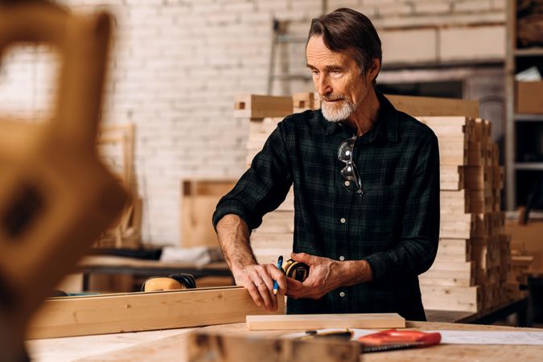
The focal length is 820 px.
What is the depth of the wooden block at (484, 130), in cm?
395.5
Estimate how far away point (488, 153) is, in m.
4.031
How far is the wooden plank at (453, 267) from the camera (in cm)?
367.8
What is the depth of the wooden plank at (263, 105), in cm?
401.2
